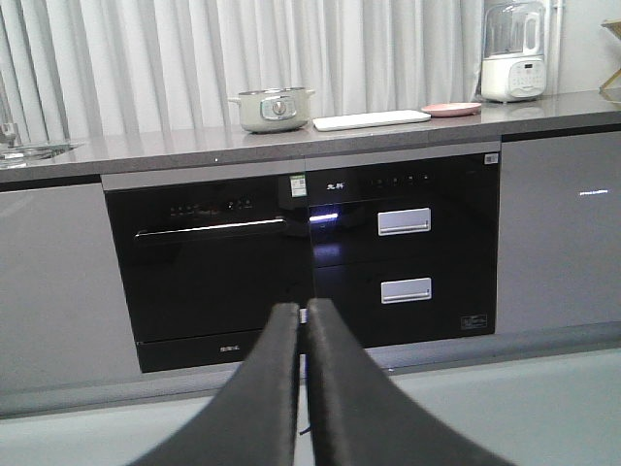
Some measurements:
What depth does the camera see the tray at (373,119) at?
Around 167.7 centimeters.

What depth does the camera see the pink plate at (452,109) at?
Around 162.8 centimeters.

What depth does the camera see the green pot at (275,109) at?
Around 156.0 centimeters.

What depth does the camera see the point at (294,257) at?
Around 149.9 centimeters.

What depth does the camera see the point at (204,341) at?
Around 156.4 centimeters.

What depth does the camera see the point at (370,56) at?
Around 196.3 centimeters.

